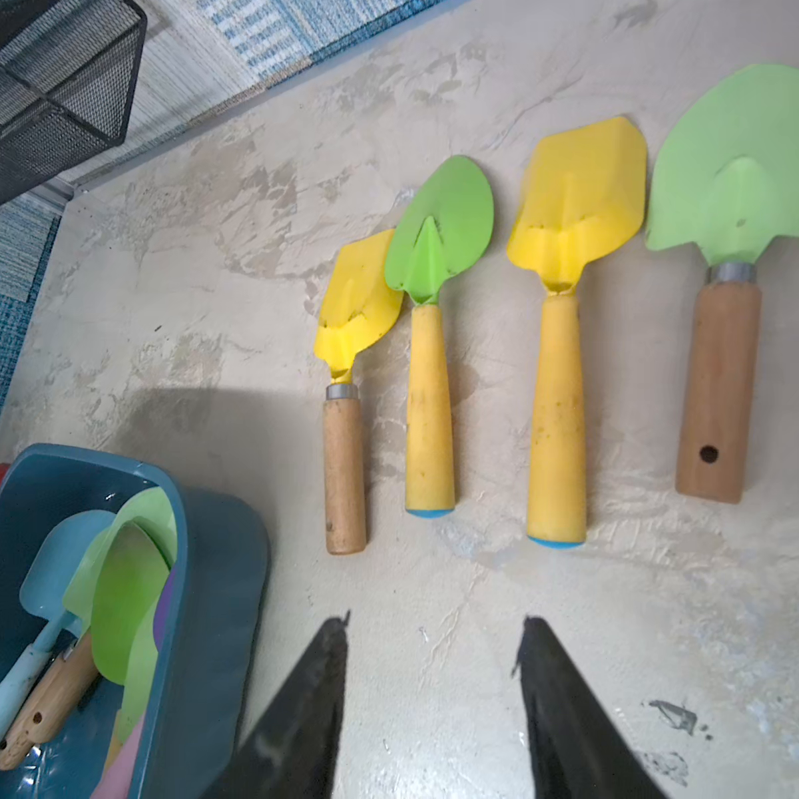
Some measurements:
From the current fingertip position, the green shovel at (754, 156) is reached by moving 5.3 in right, 3.5 in up and 6.0 in forward.
